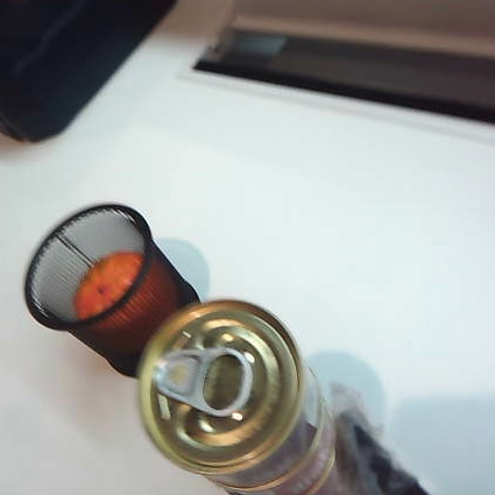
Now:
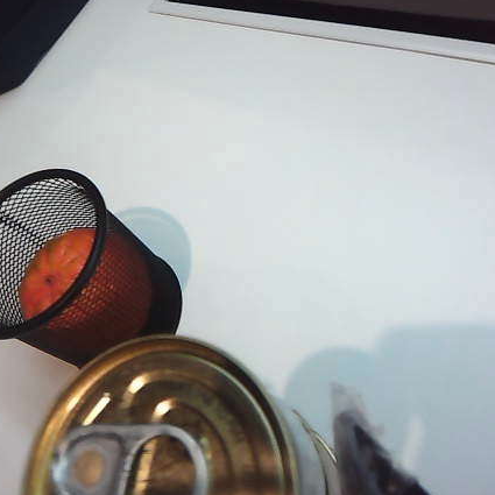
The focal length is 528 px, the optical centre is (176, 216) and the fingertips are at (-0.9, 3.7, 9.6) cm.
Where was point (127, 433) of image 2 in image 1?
[202, 353]
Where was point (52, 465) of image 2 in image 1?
[154, 373]
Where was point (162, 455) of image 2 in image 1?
[225, 367]
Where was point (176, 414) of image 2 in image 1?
[234, 344]
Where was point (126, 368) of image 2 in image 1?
[200, 319]
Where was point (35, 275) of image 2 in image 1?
[89, 285]
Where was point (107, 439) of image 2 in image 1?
[189, 358]
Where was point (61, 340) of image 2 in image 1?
[107, 339]
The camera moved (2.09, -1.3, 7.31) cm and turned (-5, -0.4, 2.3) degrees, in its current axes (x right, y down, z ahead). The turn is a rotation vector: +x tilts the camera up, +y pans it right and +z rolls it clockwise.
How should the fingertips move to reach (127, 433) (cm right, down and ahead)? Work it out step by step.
In image 1: (202, 353)
Lens distortion: small
Corrected for the turn = (202, 353) rotated by (5, 0.4, -2.3) degrees = (210, 304)
Disparity in y = 304 - 433 = -129 px
Pixels from centre = 304 - 216 = 88 px
Depth = (focal length · move down - pixels from centre · move ahead) / disparity = (528 · (-1.3) - 88 · 7.31) / (-129) = (-686.4 - 643.28) / (-129) = -1329.68 / (-129) = 10.3 cm
Right of the camera = (x - centre x) · depth / focal length = (127 - 176) · 10.3 / 528 = -1.0 cm
Down from the camera = (y - centre y) · depth / focal length = (433 - 216) · 10.3 / 528 = 4.2 cm
Offset = (right, down, depth) - fingertips = (-1.0, 4.2, 10.3) - (-0.9, 3.7, 9.6) = (-0.1, 0.5, 0.7) cm
Between the fingers? yes
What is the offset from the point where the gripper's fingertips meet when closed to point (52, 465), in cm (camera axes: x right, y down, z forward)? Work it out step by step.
In image 1: (154, 373)
Lens distortion: small
Corrected for the turn = (154, 373) rotated by (5, 0.4, -2.3) degrees = (163, 325)
Disparity in y = 325 - 465 = -140 px
Pixels from centre = 325 - 216 = 109 px
Depth = (focal length · move down - pixels from centre · move ahead) / disparity = (528 · (-1.3) - 109 · 7.31) / (-140) = (-686.4 - 796.79) / (-140) = -1483.19 / (-140) = 10.6 cm
Right of the camera = (x - centre x) · depth / focal length = (52 - 176) · 10.6 / 528 = -2.5 cm
Down from the camera = (y - centre y) · depth / focal length = (465 - 216) · 10.6 / 528 = 5.0 cm
Offset = (right, down, depth) - fingertips = (-2.5, 5.0, 10.6) - (-0.9, 3.7, 9.6) = (-1.6, 1.3, 1.0) cm
Between the fingers? maybe
